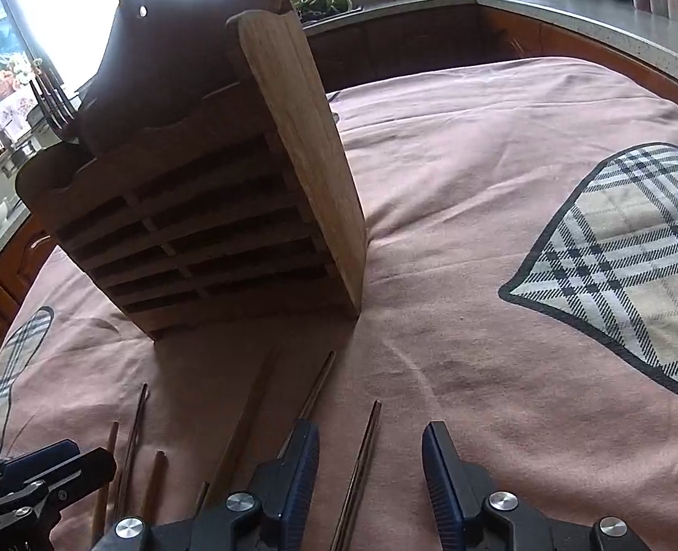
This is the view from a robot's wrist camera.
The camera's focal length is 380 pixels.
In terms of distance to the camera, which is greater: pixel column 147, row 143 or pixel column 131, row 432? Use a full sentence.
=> Depth comparison of pixel column 147, row 143 and pixel column 131, row 432: the farther is pixel column 131, row 432.
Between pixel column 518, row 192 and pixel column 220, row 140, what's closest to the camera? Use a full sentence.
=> The nearer to the camera, of pixel column 518, row 192 and pixel column 220, row 140, is pixel column 220, row 140.
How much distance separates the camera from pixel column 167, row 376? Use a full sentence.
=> The camera is separated from pixel column 167, row 376 by 0.188 metres.
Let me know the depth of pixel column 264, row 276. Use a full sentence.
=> The depth of pixel column 264, row 276 is 0.168 metres.
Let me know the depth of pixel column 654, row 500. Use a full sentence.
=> The picture puts pixel column 654, row 500 at a depth of 0.073 metres.
